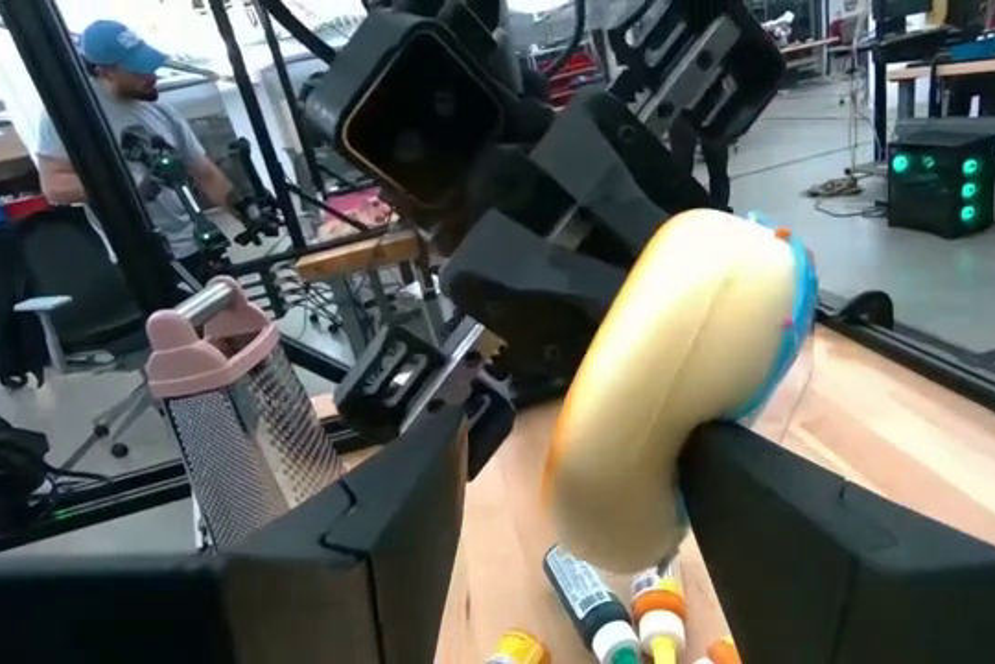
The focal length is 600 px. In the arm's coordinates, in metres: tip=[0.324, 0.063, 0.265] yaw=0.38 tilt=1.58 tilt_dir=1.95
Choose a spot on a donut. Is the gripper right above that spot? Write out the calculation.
Donut: at (677, 377)
Where the gripper would land: (582, 429)
Gap right in the image ≈ 0.017 m
Gap up in the image ≈ -0.009 m (measured in the arm's xy plane; from this camera angle, the point appears above the landing spot)
Image right, in the arm's axes = (cos(yaw), sin(yaw)) = (cos(0.38), sin(0.38)) = (0.929, 0.371)
Image up, in the arm's axes = (-sin(yaw), cos(yaw)) = (-0.371, 0.929)
Move = gap right × image right + gap up × image up = 0.017 × (0.929, 0.371) + (-0.009) × (-0.371, 0.929) = (0.019, -0.002) m
Goal = tip + move = (0.324, 0.063) + (0.019, -0.002) = (0.343, 0.061) m
Length of the move = √(0.019² + (-0.002)²) = 0.019 m
Lined up (within 0.02 m)? 0.019 < 0.02, so yes
